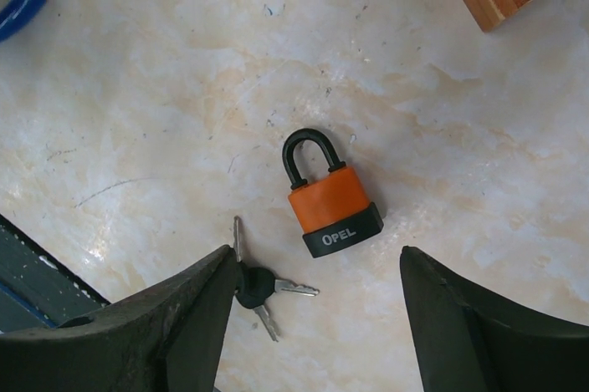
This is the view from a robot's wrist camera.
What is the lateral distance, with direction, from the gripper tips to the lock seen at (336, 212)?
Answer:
Right by 0.7 cm
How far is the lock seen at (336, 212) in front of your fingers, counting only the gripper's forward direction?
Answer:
4.8 cm
